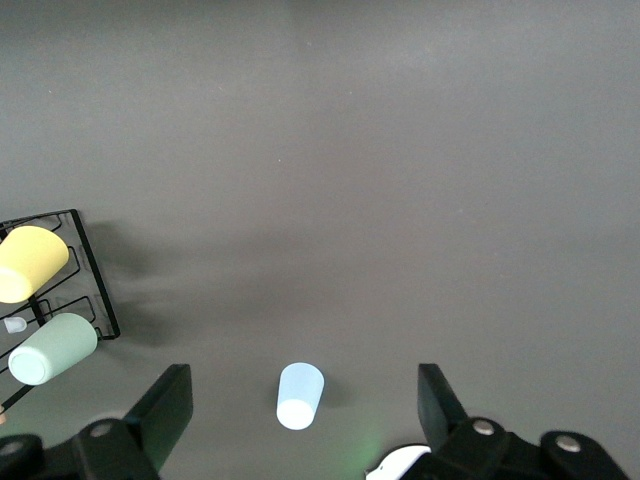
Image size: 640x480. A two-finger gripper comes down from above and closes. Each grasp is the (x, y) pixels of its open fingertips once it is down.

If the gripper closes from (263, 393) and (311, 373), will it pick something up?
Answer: No

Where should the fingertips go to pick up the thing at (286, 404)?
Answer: [[272, 396], [323, 406]]

